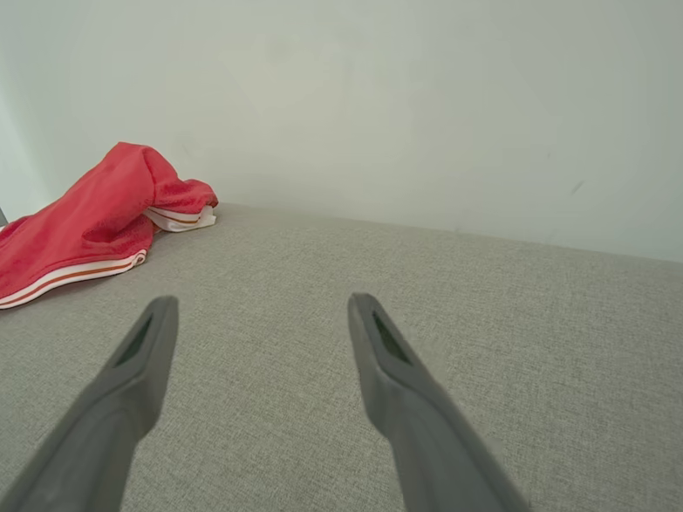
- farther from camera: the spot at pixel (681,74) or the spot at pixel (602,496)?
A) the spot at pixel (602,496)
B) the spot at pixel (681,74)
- B) the spot at pixel (681,74)
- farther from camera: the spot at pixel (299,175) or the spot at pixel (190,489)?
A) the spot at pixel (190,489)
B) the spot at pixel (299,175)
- B) the spot at pixel (299,175)
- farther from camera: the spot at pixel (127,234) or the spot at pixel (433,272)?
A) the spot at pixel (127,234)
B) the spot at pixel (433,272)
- A) the spot at pixel (127,234)
